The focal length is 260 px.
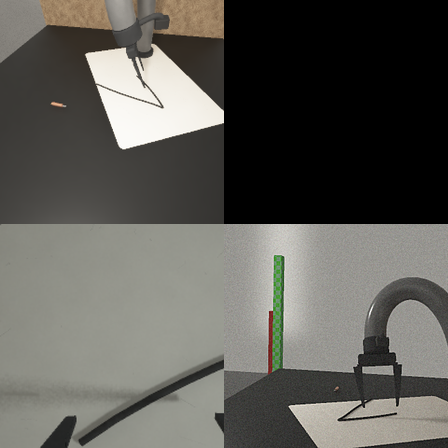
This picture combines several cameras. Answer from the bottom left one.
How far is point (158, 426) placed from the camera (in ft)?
0.575

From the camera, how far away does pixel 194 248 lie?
194mm

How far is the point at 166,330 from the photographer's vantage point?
186 millimetres

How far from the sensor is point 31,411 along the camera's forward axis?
0.190 meters

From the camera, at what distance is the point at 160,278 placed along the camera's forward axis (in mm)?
194
